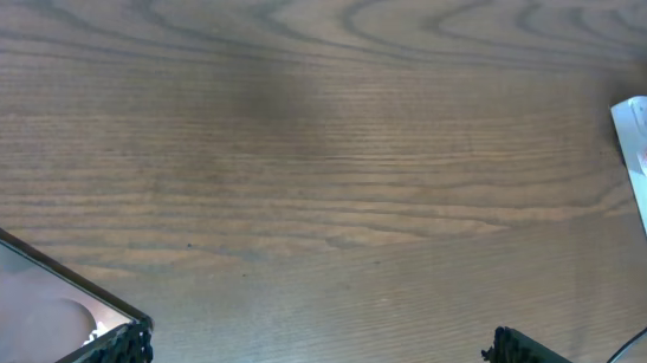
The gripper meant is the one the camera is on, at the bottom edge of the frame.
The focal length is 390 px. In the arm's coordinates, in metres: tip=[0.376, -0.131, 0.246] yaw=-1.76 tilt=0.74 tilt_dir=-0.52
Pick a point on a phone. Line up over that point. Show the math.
Phone: pixel (30, 311)
Where the gripper would land: (244, 316)
Error right in the image ≈ -0.159 m
Error up in the image ≈ 0.003 m
Image right, in the arm's axes = (cos(yaw), sin(yaw)) = (cos(-1.76), sin(-1.76)) = (-0.188, -0.982)
Image up, in the arm's axes = (-sin(yaw), cos(yaw)) = (0.982, -0.188)
Move = error right × image right + error up × image up = -0.159 × (-0.188, -0.982) + 0.003 × (0.982, -0.188) = (0.033, 0.156) m
Target = tip + move = (0.376, -0.131) + (0.033, 0.156) = (0.409, 0.025) m
Distance to move = √(0.033² + 0.156²) = 0.159 m
Lined up to begin with (within 0.02 m)? 0.159 ≥ 0.02, so no
